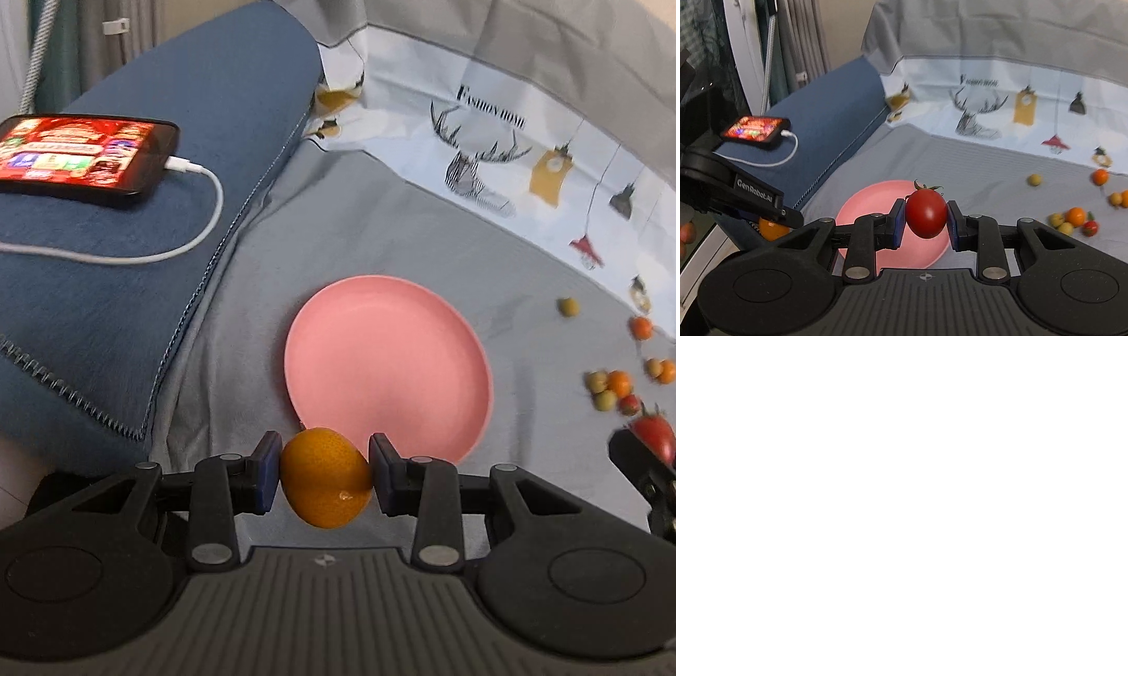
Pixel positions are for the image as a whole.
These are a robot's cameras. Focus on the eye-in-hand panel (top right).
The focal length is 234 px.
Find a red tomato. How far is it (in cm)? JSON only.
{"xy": [926, 213], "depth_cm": 12.7}
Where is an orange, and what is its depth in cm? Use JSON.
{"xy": [771, 229], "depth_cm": 18.2}
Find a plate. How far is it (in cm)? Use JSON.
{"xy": [873, 200], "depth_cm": 42.9}
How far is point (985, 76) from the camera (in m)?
0.645
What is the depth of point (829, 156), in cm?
47.4
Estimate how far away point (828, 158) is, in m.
0.471
